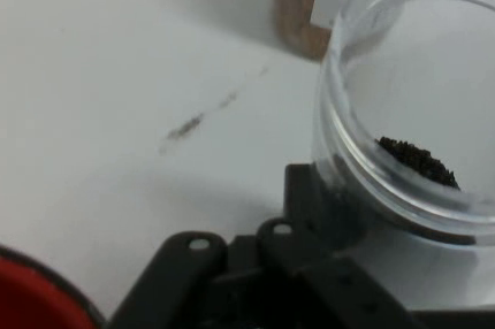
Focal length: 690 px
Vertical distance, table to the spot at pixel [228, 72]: 0.00 m.
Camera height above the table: 0.30 m.
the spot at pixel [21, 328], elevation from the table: 0.04 m.
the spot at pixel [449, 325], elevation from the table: 0.18 m.
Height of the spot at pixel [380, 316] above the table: 0.19 m.
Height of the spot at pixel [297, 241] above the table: 0.16 m.
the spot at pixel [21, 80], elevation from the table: 0.00 m.
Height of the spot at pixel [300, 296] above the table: 0.18 m.
